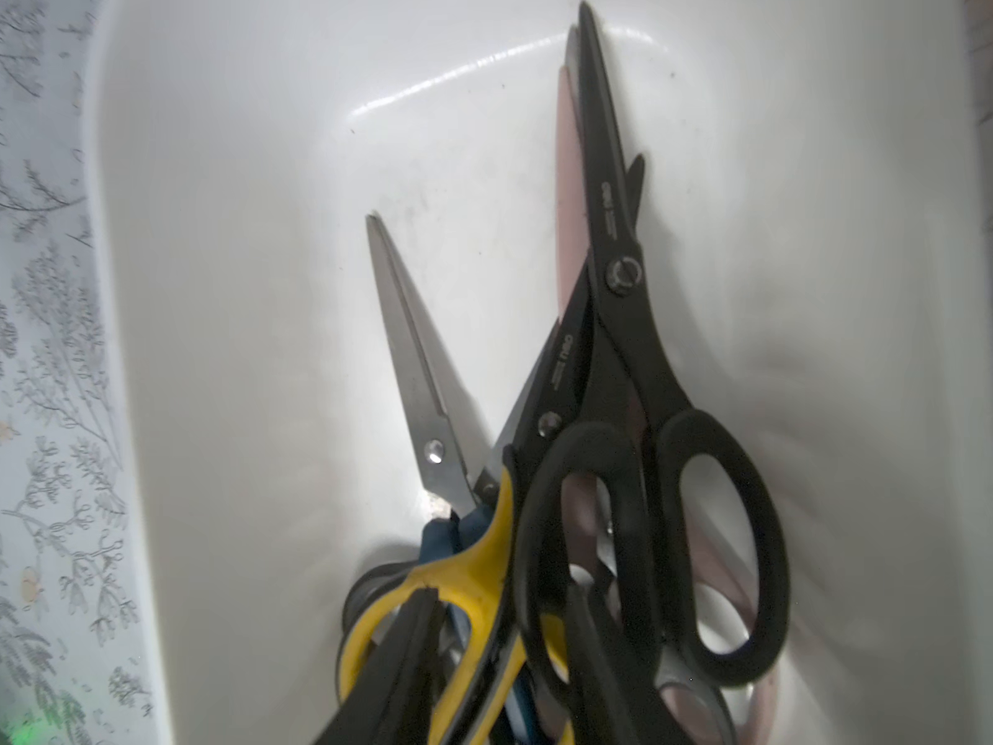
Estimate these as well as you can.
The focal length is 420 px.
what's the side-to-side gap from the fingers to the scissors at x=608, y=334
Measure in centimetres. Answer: right by 2.7 centimetres
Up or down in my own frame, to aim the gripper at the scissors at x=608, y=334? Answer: up
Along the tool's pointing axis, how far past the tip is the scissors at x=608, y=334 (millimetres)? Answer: 41 millimetres
